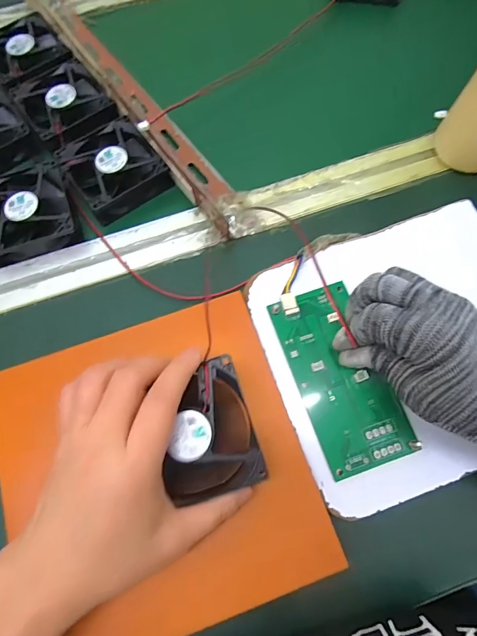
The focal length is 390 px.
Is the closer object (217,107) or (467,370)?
(467,370)

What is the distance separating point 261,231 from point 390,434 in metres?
0.198

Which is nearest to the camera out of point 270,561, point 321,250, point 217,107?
point 270,561

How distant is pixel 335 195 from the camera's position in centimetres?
36.1

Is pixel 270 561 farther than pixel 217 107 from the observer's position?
No

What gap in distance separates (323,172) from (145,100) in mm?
202

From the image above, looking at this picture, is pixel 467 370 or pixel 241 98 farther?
pixel 241 98

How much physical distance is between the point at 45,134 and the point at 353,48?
0.419m

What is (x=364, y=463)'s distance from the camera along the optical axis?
266mm

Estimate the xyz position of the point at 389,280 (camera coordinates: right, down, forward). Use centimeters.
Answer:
(9.4, -2.3, 24.2)

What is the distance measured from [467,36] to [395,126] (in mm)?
128

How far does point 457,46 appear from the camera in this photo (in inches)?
20.37

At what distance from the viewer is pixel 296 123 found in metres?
0.545

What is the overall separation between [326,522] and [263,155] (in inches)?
18.53

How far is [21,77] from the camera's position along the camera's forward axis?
395mm

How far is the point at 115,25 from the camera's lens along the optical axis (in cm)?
46.2

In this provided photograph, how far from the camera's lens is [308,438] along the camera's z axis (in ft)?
0.901

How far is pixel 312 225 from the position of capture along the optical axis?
1.168 feet

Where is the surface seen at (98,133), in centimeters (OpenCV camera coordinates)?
(-13.4, -17.6, 36.9)

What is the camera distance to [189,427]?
0.777 ft

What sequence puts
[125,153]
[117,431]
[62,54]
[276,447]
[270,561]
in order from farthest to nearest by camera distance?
[62,54] → [125,153] → [276,447] → [270,561] → [117,431]

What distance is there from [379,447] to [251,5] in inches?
21.59

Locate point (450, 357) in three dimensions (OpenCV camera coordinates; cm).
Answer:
(11.5, 2.1, 20.9)
